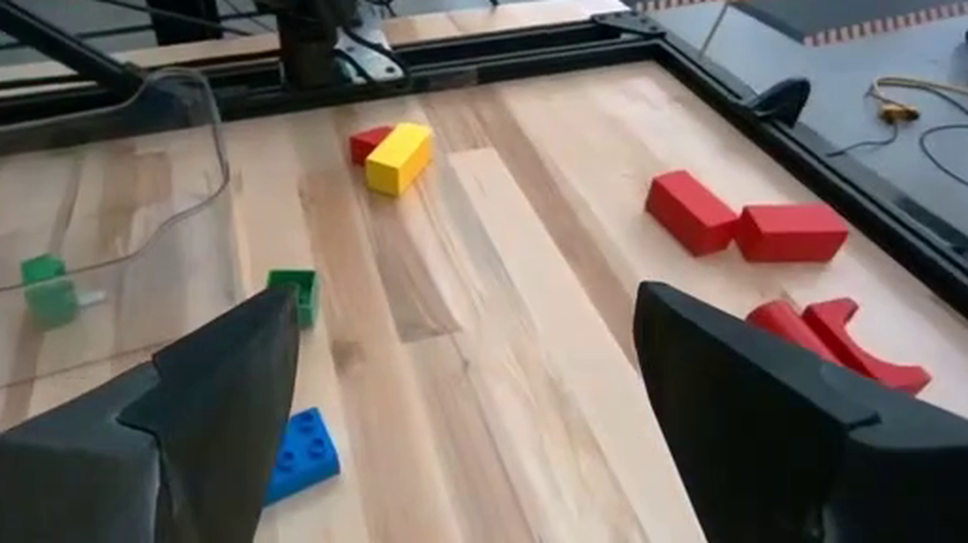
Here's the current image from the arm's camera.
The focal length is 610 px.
Question: In a depth map coloured red for near and blue for far, would the yellow block located at (x=399, y=158) be bluer than the blue block located at (x=307, y=461)?
a) yes
b) no
Answer: a

Question: In the camera image, the red block located at (x=786, y=232) is absent from which side of the blue block located at (x=307, y=461): left or right?
a) left
b) right
Answer: a

Question: If this photo were flipped left to right, would the red block located at (x=786, y=232) appear to the left or right of the blue block located at (x=307, y=461)?
a) right
b) left
Answer: b

